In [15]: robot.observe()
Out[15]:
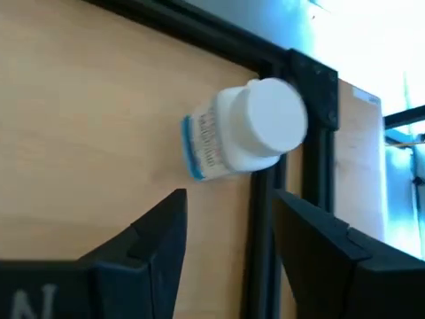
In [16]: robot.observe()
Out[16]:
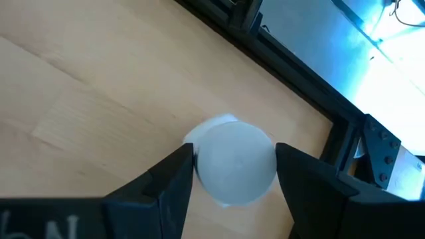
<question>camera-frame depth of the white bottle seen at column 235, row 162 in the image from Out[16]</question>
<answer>Maybe 9.8 cm.</answer>
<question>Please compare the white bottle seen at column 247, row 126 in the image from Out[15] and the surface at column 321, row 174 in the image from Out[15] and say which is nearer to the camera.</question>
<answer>The white bottle seen at column 247, row 126 in the image from Out[15] is the nearer one.</answer>
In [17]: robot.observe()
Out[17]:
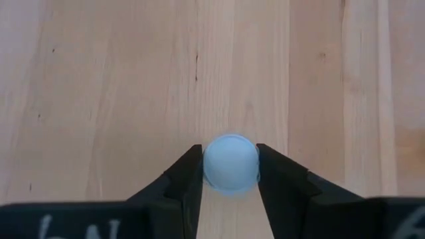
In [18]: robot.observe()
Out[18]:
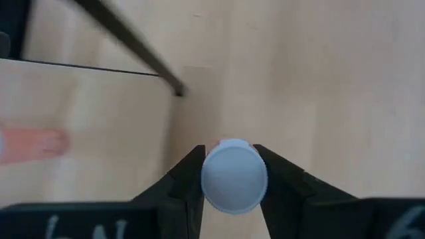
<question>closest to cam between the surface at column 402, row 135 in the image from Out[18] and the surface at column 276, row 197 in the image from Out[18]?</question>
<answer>Looks like the surface at column 276, row 197 in the image from Out[18].</answer>
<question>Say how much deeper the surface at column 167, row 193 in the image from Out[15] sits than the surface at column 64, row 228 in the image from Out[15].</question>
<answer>3.5 cm, approximately.</answer>
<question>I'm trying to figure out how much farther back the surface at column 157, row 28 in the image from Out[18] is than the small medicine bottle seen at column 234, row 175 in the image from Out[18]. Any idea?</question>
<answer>Roughly 15.5 cm farther from the camera.</answer>
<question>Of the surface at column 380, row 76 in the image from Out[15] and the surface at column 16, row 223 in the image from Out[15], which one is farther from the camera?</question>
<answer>The surface at column 380, row 76 in the image from Out[15] is deeper.</answer>
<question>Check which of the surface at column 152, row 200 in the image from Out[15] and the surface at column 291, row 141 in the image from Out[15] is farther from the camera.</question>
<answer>The surface at column 152, row 200 in the image from Out[15] is further away.</answer>
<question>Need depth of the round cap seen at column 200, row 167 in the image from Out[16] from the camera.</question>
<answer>Roughly 9.6 cm from the viewpoint.</answer>
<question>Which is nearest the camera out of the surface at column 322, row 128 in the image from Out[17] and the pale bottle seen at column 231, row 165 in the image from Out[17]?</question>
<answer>Looks like the pale bottle seen at column 231, row 165 in the image from Out[17].</answer>
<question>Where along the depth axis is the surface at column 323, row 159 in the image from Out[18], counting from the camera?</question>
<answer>Close to 20.5 cm.</answer>
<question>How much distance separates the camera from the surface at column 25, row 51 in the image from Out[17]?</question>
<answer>About 15.2 cm from the camera.</answer>
